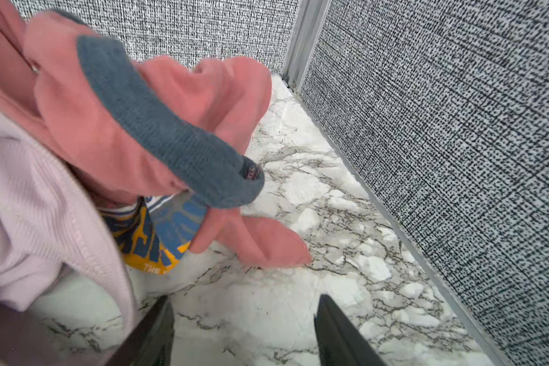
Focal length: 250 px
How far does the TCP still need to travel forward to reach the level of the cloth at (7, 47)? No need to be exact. around 8 centimetres
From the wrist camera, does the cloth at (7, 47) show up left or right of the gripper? left
